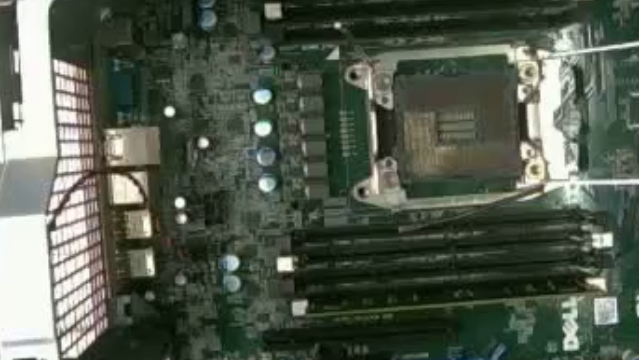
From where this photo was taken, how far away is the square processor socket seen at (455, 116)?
About 35.1 cm from the camera.
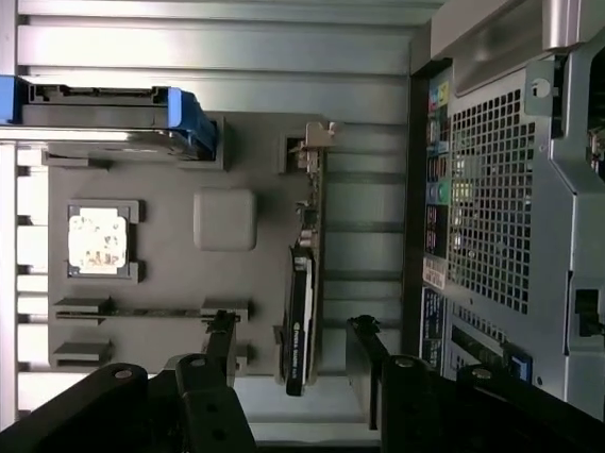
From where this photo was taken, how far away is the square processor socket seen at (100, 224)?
About 31.4 cm from the camera.
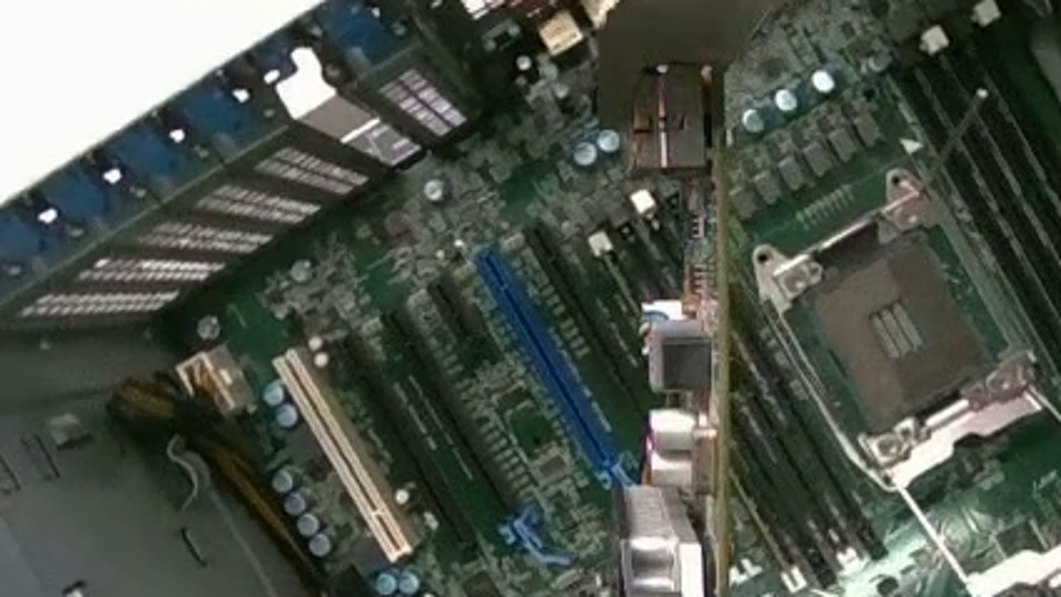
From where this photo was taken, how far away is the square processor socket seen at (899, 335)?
About 36.0 cm from the camera.
